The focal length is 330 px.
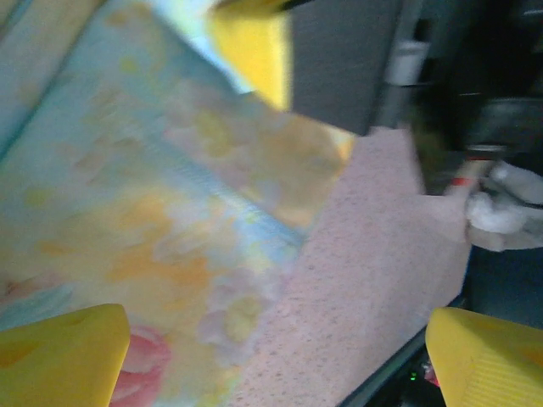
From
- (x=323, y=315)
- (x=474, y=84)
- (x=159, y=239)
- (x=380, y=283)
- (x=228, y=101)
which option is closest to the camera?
(x=474, y=84)

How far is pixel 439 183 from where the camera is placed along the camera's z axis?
4.31 inches

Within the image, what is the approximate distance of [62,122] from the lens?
122mm

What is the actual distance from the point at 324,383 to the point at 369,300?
9.5 centimetres

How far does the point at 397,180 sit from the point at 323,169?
0.173 m

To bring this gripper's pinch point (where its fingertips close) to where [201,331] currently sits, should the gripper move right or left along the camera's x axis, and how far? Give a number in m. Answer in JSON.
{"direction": "left", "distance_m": 0.034}

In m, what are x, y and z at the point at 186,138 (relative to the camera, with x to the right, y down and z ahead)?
(-0.041, -0.031, 0.158)

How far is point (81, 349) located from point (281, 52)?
0.096m

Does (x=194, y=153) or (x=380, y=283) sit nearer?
(x=194, y=153)

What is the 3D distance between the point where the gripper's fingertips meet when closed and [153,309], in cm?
7.5

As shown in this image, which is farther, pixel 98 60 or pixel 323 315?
pixel 323 315

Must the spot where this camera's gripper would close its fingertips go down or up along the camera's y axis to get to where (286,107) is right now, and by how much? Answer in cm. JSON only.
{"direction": "up", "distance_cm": 6.9}

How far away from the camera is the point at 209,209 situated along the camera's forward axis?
0.163 metres

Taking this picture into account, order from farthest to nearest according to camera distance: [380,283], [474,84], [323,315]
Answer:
[380,283] → [323,315] → [474,84]

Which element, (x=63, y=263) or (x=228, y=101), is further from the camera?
(x=228, y=101)

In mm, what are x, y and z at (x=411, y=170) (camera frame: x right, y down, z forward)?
(152, -36, 359)

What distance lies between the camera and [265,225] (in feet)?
0.588

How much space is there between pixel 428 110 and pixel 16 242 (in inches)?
6.01

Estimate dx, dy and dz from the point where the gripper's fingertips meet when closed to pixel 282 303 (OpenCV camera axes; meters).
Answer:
(0.007, 0.040, 0.149)

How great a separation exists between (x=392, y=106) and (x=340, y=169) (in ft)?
0.289

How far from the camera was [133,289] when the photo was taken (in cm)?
13.9

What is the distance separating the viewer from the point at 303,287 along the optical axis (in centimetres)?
25.8

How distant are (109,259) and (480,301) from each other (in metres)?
0.761

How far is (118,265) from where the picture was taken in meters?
0.136

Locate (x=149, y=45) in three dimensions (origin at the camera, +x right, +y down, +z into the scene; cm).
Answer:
(-5.1, -6.6, 13.8)

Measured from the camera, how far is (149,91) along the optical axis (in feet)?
0.469

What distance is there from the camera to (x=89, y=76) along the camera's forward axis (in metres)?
0.125
